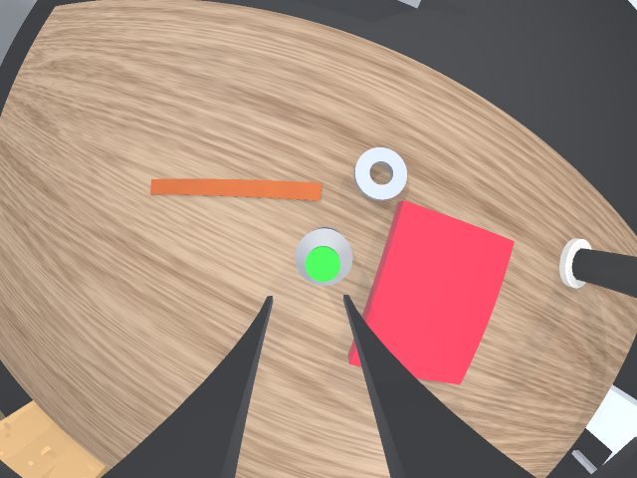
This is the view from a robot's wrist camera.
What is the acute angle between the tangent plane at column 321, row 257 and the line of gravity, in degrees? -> 90
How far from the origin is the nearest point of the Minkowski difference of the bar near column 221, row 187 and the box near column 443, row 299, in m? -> 0.10
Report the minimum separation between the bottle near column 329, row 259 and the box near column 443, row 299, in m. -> 0.05
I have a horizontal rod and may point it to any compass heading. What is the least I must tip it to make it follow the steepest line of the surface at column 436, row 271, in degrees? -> 0
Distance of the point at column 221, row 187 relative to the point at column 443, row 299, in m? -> 0.35
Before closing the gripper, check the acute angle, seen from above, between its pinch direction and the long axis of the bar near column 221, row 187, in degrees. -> 4
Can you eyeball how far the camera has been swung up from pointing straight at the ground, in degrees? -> 4
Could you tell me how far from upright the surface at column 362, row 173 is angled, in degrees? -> 90
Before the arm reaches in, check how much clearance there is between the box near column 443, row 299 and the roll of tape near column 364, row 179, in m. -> 0.01
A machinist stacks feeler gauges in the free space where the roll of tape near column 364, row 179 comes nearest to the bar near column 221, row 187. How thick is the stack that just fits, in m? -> 0.05
